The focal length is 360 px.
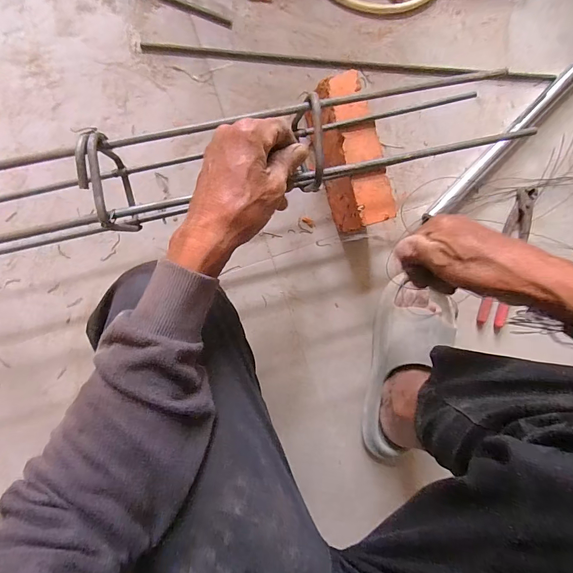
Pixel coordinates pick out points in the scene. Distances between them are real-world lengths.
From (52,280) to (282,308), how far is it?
0.33m

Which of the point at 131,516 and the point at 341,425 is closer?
the point at 131,516

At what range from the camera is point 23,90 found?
0.46 metres

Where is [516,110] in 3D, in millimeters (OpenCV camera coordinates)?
(359, -277, 571)

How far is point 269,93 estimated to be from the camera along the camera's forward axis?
0.52 m

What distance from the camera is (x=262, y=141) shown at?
26.5 centimetres

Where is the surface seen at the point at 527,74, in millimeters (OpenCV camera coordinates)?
(383, -338, 580)

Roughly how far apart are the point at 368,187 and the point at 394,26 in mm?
293

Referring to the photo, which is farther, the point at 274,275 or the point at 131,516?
the point at 274,275

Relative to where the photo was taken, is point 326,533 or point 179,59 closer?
point 179,59

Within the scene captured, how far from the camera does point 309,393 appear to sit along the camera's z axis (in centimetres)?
56.6

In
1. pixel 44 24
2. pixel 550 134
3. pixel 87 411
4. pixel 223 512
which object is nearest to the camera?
pixel 87 411

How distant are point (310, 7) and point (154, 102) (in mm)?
269

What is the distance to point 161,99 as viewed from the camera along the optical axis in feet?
1.61

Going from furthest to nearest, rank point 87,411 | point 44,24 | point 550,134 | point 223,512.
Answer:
point 550,134
point 44,24
point 223,512
point 87,411

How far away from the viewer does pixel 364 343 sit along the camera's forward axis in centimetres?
56.8

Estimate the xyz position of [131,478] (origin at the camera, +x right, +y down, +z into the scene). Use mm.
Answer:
(-107, 132, 248)

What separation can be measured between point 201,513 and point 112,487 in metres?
0.08

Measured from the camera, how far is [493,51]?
0.57 meters

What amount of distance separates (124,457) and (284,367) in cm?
32.3

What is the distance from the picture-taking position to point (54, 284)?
0.48 meters

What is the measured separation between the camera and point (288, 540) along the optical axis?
0.927 feet

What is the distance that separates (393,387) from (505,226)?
31.5 centimetres
